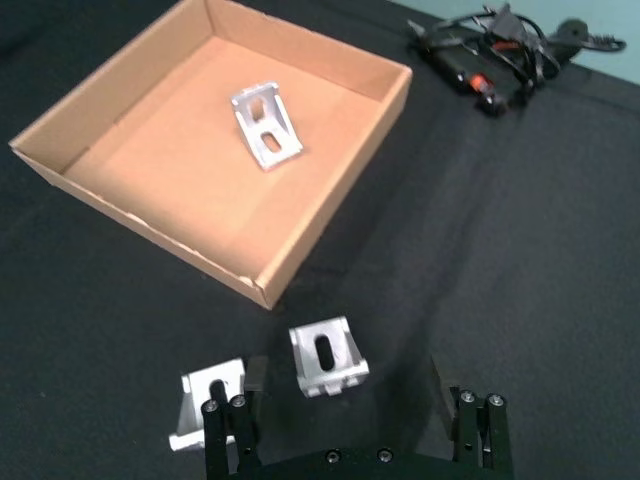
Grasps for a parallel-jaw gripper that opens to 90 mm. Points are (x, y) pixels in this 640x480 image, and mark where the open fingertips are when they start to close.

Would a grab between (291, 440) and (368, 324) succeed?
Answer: No

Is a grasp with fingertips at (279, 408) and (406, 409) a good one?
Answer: No

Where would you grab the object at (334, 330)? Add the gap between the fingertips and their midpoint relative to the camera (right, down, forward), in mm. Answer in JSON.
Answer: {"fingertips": [[275, 380], [375, 344]], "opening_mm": 62, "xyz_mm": [4, 71, 229]}

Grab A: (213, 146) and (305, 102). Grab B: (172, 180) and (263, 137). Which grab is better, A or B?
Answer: A

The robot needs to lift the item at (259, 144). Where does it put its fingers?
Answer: [[220, 147], [304, 107]]

